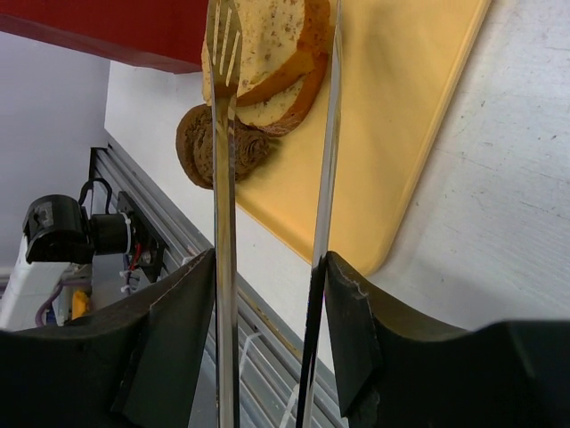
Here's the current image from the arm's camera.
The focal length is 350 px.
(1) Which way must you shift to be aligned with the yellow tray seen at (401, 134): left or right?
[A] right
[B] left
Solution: A
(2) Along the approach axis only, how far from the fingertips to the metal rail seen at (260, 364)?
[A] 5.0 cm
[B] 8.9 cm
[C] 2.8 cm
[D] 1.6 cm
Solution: D
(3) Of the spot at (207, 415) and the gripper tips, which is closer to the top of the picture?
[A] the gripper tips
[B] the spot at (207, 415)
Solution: A
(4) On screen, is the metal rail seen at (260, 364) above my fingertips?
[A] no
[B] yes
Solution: A
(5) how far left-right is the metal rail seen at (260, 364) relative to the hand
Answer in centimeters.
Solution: Left: 1.6 cm.
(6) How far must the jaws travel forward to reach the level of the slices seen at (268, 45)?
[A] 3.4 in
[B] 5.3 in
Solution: B
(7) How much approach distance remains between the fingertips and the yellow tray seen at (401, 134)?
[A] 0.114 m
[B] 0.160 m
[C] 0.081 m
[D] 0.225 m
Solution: C
